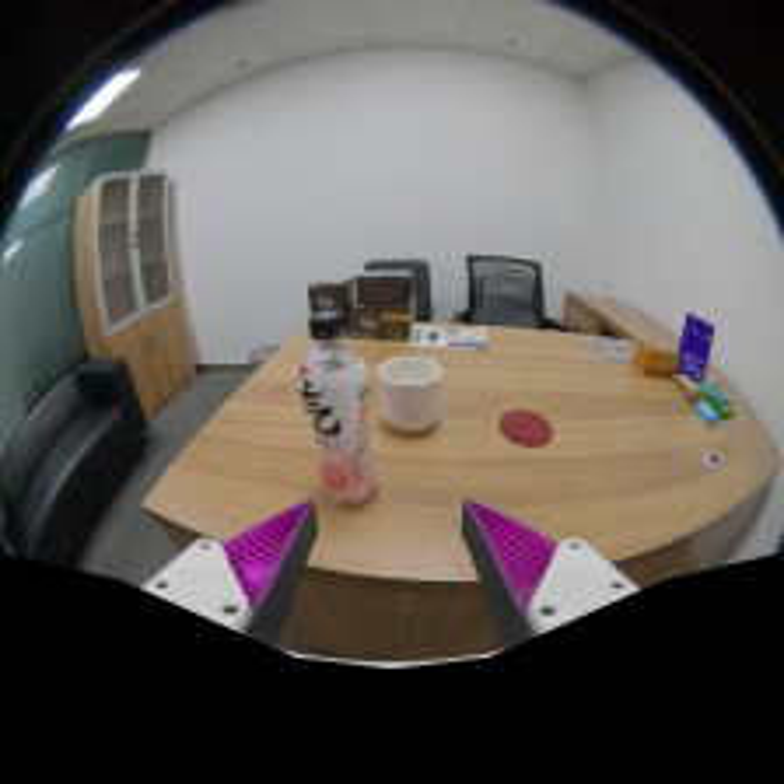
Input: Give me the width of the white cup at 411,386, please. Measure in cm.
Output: 7.5 cm
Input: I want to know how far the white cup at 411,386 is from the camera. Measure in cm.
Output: 39.0 cm
